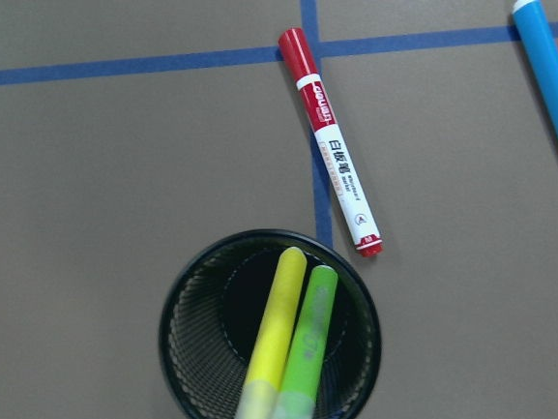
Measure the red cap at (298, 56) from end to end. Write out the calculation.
Real size ~ 2.9 cm
Edges: (288, 30), (305, 75)
Size in the image = sqrt((305 - 288)**2 + (75 - 30)**2) = 48 px
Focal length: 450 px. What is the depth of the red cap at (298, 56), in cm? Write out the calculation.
Depth = focal length * real size / size in the image = 450 * 2.9 / 48 = 27.2 cm
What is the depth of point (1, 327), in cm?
27.7
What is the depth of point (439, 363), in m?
0.264
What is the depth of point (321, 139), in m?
0.262
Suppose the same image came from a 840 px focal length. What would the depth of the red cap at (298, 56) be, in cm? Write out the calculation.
Depth = focal length * real size / size in the image = 840 * 2.9 / 48 = 50.8 cm
